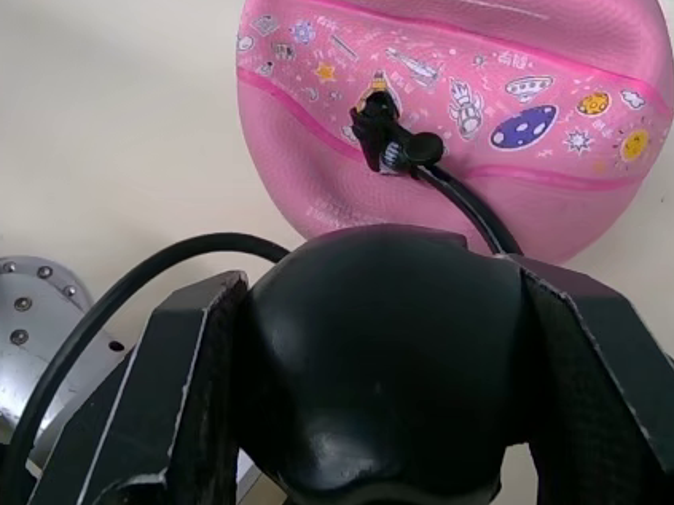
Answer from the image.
Operator: Compare the depth of the spot at 335,0 and the black handle at 384,351; which is closer to the camera?
Robot: the black handle at 384,351
Operator: What depth does the camera see the spot at 411,266 at? Use centimeters.
Robot: 8 centimeters
Operator: How far is the black handle at 384,351 from the spot at 66,324? Use centimeters.
Robot: 18 centimeters
